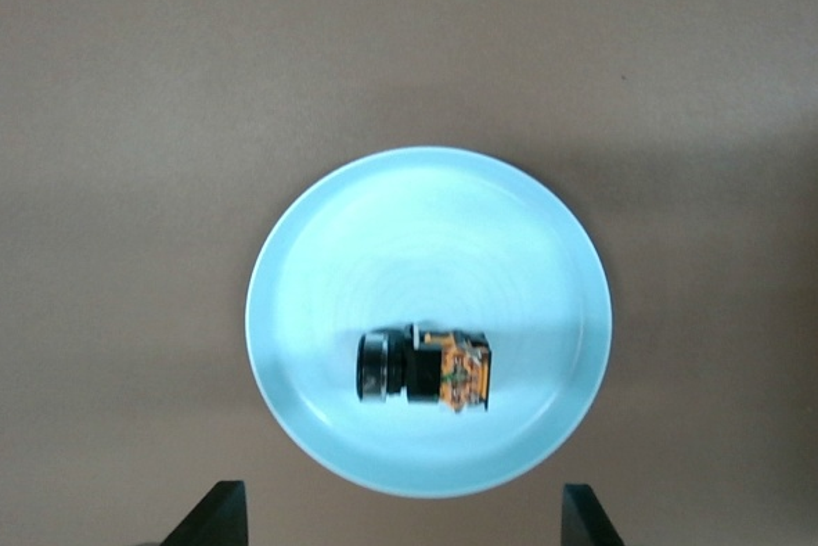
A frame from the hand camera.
> Sideways move to line up with the blue plate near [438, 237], please. I need it in inches.
0.4 in to the right.
> So how far away from us is the blue plate in this picture?
A. 46.0 in B. 94.8 in C. 10.8 in D. 22.3 in
C. 10.8 in
